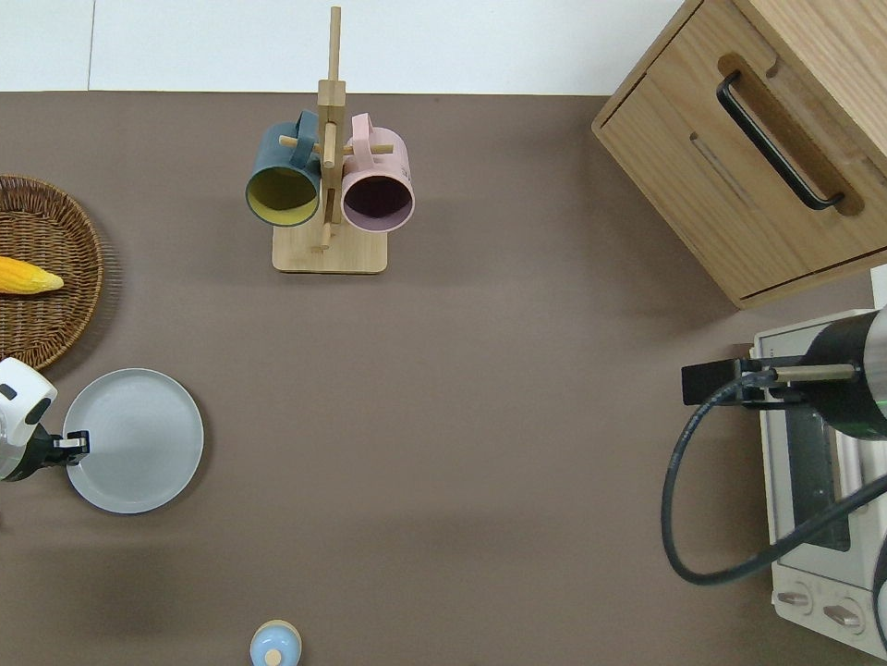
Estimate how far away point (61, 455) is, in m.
0.79
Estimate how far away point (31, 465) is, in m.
0.69
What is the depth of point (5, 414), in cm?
63.4
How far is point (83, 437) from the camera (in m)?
0.76
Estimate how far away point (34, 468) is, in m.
0.70
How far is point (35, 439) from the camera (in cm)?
69.2
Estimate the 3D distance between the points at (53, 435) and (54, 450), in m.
0.02
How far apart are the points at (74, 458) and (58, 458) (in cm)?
1.8
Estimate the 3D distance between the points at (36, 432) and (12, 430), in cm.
7.0
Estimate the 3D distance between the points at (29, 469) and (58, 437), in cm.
5.4
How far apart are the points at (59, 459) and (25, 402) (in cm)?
15.6
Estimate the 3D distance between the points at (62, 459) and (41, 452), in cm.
8.4
